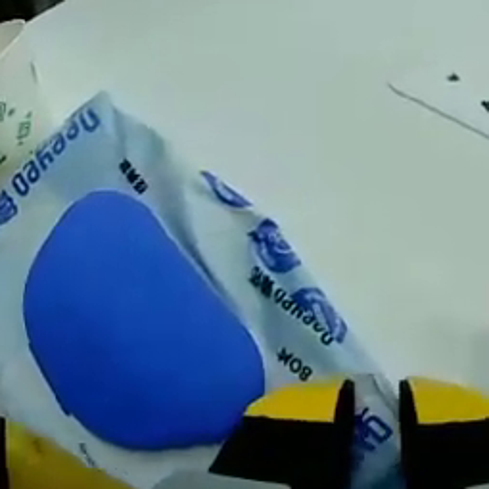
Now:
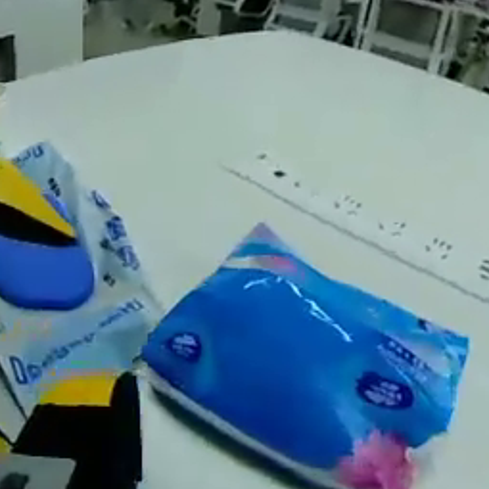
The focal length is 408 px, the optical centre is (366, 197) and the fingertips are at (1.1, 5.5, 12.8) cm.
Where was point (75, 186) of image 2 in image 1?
[173, 171]
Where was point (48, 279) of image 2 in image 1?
[176, 378]
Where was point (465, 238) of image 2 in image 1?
out of view
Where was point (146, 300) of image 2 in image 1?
[384, 408]
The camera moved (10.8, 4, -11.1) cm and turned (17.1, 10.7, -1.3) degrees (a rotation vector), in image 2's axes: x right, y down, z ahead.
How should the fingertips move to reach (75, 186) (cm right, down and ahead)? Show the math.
In image 1: (173, 171)
Lens distortion: significant, but it mostly cancels in the depth
Without the rotation = (173, 171) rotated by (-17.1, -10.7, 1.3) degrees = (61, 293)
Parallax in y = 293 - 186 = 107 px
Pixels from centre = 293 - 197 = 96 px
Depth = (focal length × move down - pixels from centre × move ahead) / parallax = (408 × 4 - 96 × (-11.1)) / 107 = (1632 - (-1065.6)) / 107 = 2697.6 / 107 = 25.2 cm
Right of the camera ≈ -22.1 cm
Down from the camera ≈ -0.8 cm
From the fingertips = (right, down, depth) - fingertips = (-22.1, -0.8, 25.2) - (1.1, 5.5, 12.8) = (-23.2, -6.3, 12.4) cm
Between the fingers? no
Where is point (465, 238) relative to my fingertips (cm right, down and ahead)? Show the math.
In image 1: out of view, so can't triangulate
Depth by eye ≈ 33.8 cm
Right of the camera ≈ 8.4 cm
Down from the camera ≈ 3.5 cm
From the fingertips = (right, down, depth) - fingertips = (8.4, 3.5, 33.8) - (1.1, 5.5, 12.8) = (7.3, -2.0, 21.0) cm
Between the fingers? no
